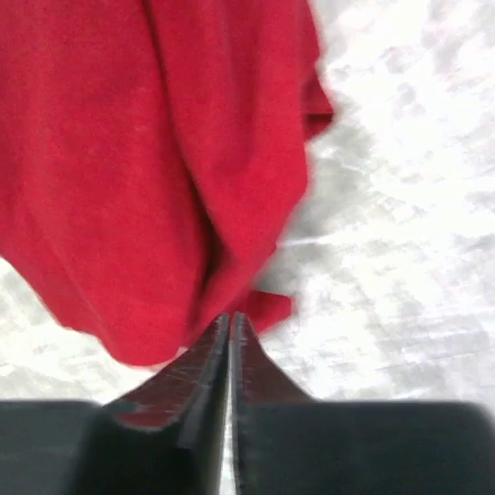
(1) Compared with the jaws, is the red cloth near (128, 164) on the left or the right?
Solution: Left.
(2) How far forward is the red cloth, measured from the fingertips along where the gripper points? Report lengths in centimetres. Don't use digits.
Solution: Eight centimetres.
